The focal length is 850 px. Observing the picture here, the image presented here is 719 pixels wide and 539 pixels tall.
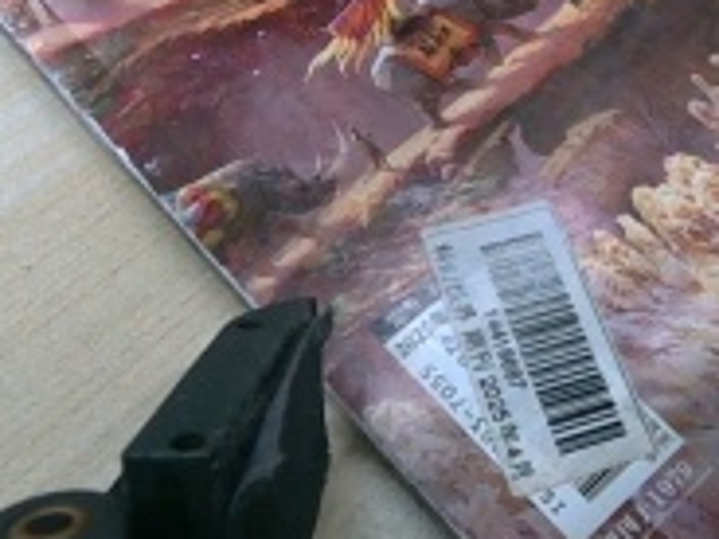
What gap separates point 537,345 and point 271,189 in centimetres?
4.5

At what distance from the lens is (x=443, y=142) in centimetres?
12.8

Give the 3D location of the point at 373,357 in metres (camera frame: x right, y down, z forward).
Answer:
(0.002, 0.012, 0.112)

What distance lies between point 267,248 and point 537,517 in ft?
0.171

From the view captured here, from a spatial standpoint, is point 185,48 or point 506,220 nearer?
point 506,220

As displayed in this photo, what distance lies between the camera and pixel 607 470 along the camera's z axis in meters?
0.100

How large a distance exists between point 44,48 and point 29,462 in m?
0.067

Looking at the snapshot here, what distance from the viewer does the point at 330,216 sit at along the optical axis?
123mm

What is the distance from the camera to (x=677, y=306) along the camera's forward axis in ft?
0.362

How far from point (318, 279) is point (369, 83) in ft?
0.115

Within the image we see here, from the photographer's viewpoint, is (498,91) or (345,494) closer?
(345,494)

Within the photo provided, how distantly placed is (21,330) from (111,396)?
18 mm

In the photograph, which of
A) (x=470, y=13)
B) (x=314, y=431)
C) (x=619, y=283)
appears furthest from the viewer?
(x=470, y=13)

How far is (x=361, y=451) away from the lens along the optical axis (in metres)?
0.111

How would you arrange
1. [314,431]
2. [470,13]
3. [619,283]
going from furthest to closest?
[470,13], [619,283], [314,431]

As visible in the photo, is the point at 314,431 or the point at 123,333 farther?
the point at 123,333

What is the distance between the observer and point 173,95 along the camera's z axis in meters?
0.137

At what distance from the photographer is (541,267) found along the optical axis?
11.6 centimetres

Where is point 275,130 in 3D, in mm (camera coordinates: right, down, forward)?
(-12, -21, 132)

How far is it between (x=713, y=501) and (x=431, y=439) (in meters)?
0.035

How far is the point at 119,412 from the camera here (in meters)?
0.119

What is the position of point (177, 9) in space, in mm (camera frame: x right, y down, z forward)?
(-29, -43, 146)

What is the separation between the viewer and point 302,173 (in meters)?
0.127
